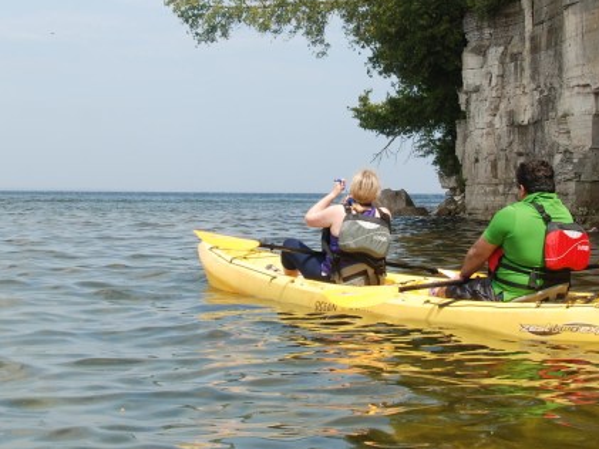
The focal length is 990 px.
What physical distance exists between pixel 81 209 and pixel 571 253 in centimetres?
4051

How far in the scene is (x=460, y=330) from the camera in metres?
7.36

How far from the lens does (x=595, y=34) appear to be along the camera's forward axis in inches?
742

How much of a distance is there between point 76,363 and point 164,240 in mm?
13566

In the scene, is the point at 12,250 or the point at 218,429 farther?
the point at 12,250

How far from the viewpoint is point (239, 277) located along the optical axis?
10352mm

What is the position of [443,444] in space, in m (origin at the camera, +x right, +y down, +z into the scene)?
(0.63, 0.96, 4.30)

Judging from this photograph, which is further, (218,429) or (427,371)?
(427,371)

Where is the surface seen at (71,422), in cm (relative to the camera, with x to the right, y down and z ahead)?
(-109, 95, 478)

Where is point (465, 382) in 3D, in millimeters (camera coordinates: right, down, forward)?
(947, 903, 5618)

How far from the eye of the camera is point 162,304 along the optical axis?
31.3 feet

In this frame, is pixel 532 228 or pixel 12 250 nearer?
pixel 532 228

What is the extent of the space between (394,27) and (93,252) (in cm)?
1344

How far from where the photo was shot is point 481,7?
2437 centimetres

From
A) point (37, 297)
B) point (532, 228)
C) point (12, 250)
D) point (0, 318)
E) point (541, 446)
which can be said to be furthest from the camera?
point (12, 250)

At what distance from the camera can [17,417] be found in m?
4.92

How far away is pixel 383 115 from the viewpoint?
31.2 m

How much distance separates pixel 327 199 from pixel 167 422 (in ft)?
13.9

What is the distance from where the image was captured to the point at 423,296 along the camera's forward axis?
7.97 metres

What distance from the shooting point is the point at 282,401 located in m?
5.25

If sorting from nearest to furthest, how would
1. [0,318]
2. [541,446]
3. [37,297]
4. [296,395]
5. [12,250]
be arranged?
[541,446] < [296,395] < [0,318] < [37,297] < [12,250]

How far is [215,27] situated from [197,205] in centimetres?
3116

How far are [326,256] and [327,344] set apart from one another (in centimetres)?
235
